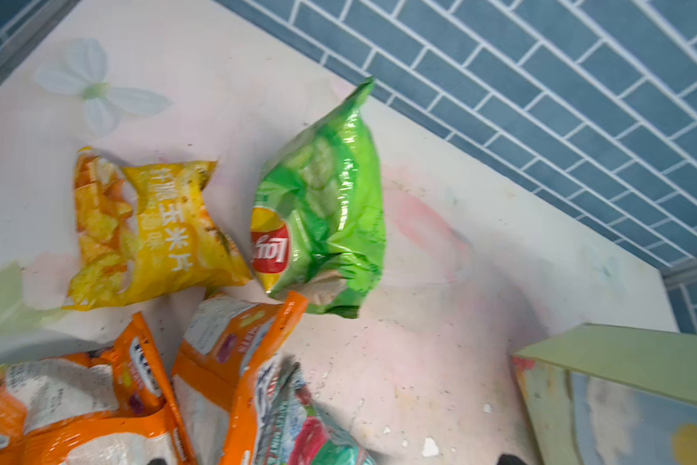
(1) Which side of the image, right or left, is nearer to the orange pack at (x=227, y=367)? Format: JSON
Solution: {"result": "left"}
(2) With the camera's leftward direction counted as positive, is the sideways correction the gripper needs to line up with the orange pack at (x=227, y=367) positive or negative? Format: JSON
Solution: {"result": "positive"}
(3) From the camera's perspective, if the gripper moves sideways to knock the yellow pack at (x=155, y=248) aside, is the gripper side farthest from the yellow pack at (x=155, y=248) its right or left? Format: JSON
Solution: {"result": "right"}
